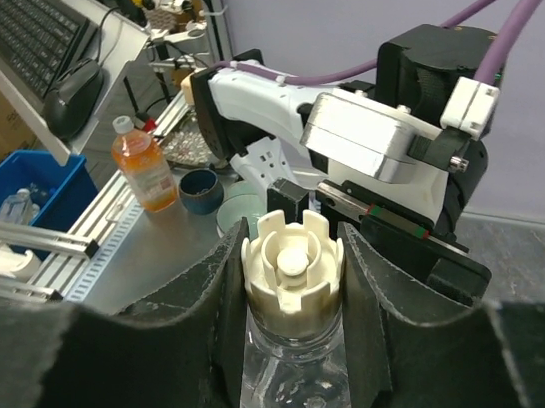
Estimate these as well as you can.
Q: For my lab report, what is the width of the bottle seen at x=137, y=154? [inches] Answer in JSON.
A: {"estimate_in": 3.1}
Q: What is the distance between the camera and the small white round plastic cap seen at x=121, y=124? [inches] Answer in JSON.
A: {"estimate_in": 26.9}
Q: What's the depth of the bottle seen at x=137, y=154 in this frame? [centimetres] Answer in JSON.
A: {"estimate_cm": 69.9}
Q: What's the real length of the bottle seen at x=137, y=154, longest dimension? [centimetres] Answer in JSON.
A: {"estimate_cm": 19.9}
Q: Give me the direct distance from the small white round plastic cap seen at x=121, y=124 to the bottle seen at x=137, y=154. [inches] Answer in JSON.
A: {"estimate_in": 2.3}
